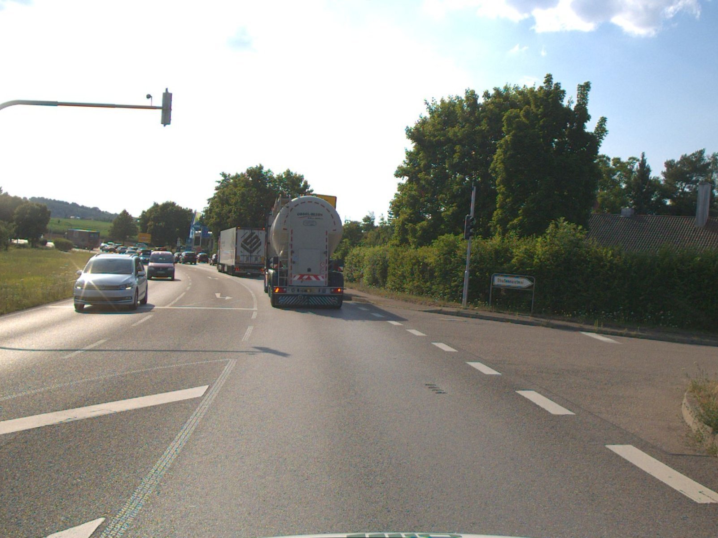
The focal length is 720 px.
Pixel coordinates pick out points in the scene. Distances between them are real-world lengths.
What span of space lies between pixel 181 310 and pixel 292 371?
41.8 feet

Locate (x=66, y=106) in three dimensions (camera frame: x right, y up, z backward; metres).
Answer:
(-7.95, 4.22, -19.72)

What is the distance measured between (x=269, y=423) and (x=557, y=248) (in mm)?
21728

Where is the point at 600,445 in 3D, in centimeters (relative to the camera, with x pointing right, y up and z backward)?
(210, -147, -631)

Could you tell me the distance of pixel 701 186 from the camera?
60.3m

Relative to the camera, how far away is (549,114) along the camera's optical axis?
3112cm

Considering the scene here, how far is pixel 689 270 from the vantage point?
2472 cm

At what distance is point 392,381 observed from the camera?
982 cm

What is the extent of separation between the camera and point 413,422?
704 centimetres

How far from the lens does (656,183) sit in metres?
72.3

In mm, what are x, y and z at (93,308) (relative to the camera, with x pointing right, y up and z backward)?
(-8315, -1171, -22764)

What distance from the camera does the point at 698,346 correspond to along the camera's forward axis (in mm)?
19909

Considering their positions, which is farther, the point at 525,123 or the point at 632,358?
the point at 525,123

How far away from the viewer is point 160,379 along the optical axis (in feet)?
31.6

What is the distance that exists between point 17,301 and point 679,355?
18603 millimetres

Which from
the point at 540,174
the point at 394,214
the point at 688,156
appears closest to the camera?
the point at 540,174

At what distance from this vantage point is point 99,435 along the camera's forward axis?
6.45 m

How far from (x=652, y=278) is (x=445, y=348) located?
13971 mm

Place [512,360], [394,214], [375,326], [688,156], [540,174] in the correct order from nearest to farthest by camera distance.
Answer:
[512,360]
[375,326]
[540,174]
[394,214]
[688,156]

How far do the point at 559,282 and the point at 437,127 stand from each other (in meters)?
15.5

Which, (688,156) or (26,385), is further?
(688,156)

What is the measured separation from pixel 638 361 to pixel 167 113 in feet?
44.7

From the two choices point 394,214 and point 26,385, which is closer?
point 26,385
